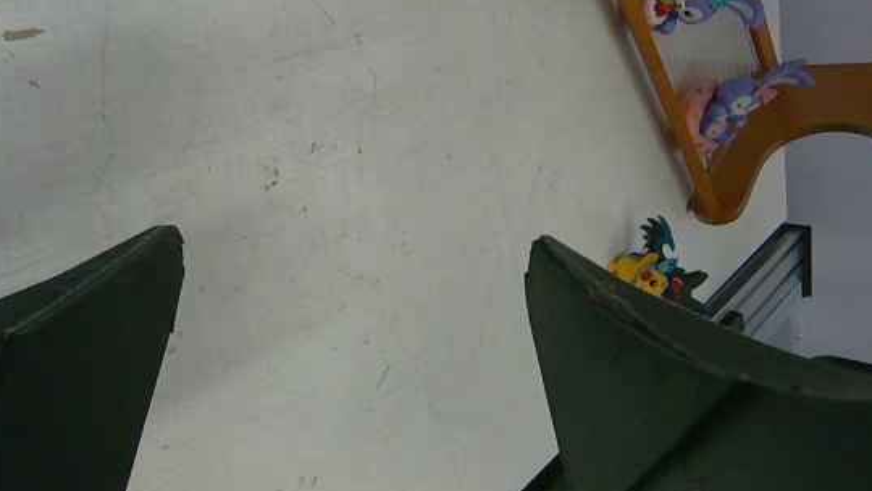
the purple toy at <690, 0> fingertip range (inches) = 15.2
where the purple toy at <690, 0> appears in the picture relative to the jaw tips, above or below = above
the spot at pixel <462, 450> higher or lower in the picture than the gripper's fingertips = lower
